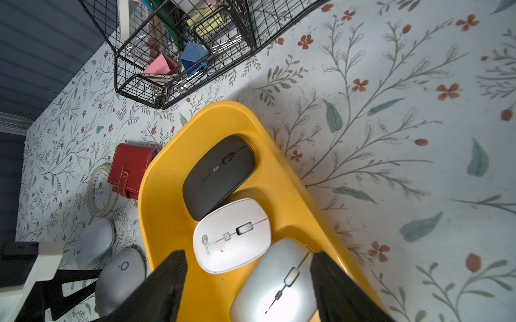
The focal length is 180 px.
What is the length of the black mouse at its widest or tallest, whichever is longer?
10.6 centimeters.
